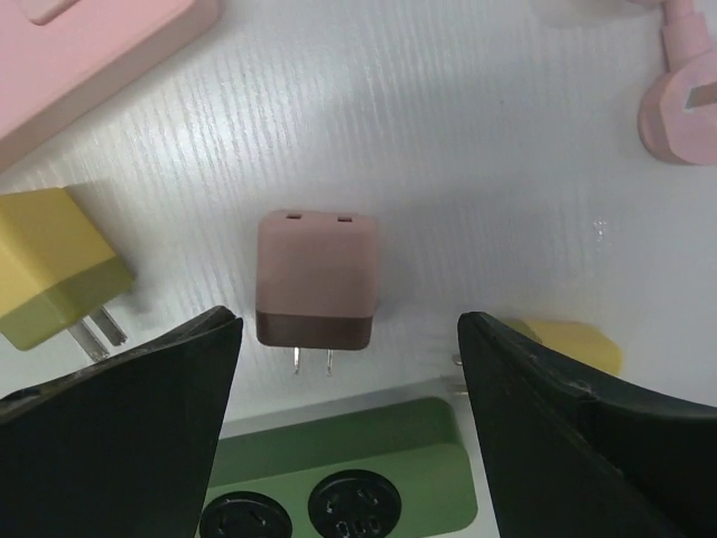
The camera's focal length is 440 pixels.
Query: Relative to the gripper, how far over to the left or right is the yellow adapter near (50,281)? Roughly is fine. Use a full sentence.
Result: Centering the tool tip on the yellow adapter near (50,281) calls for a sideways translation of 0.09 metres left.
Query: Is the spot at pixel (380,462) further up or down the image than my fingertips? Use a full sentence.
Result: The spot at pixel (380,462) is further down in the image.
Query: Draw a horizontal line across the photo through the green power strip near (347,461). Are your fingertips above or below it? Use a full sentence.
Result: In the photo, the fingertips are above the green power strip near (347,461).
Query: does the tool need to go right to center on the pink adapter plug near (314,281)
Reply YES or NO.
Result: NO
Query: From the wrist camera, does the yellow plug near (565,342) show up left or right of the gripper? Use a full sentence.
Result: To grasp the yellow plug near (565,342), the jaws have to slide right.
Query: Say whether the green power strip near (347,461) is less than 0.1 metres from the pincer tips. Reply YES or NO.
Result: YES
